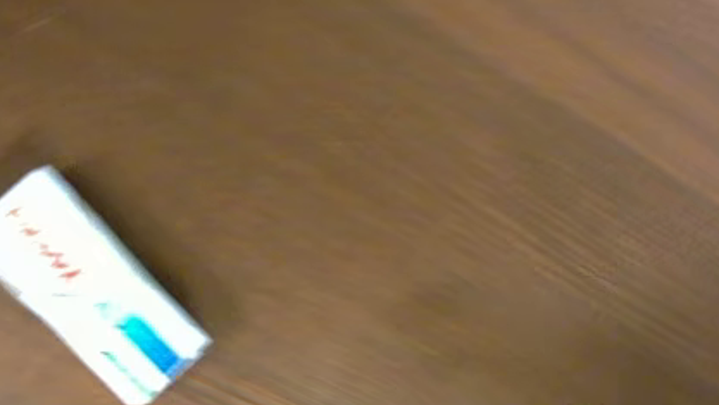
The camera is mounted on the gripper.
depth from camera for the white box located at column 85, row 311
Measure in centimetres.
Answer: Looks like 25.8 cm.
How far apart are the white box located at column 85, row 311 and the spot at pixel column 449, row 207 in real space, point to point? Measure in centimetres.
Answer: Estimated: 21.7 cm.
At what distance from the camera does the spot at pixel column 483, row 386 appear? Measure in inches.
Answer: Roughly 13.5 in from the viewpoint.
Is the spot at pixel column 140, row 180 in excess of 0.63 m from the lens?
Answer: No
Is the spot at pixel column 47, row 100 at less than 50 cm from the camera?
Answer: Yes
